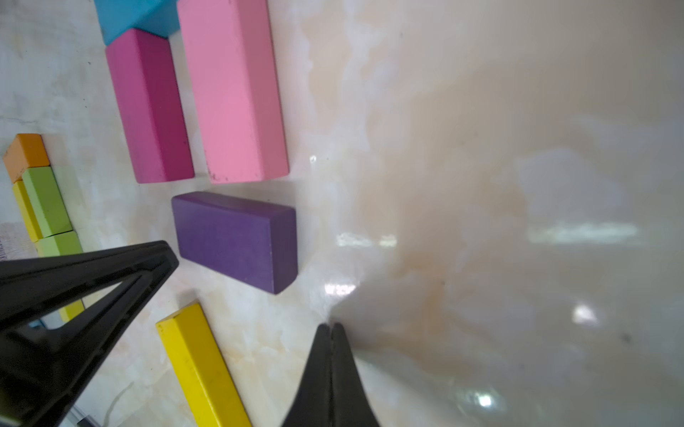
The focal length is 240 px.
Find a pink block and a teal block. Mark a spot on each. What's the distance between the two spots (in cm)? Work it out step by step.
Pink block: pixel (139, 54), depth ~ 10.0 cm
Teal block: pixel (148, 15), depth ~ 9.3 cm
Gap across the image ~ 1.4 cm
Depth gap = 10.0 - 9.3 = 0.7 cm
Straight-line distance = sqrt(gap across the image**2 + depth gap**2) = sqrt(1.4**2 + 0.7**2) = 1.6 cm
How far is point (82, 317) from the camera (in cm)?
11.5
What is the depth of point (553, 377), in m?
0.064
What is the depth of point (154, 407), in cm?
22.1
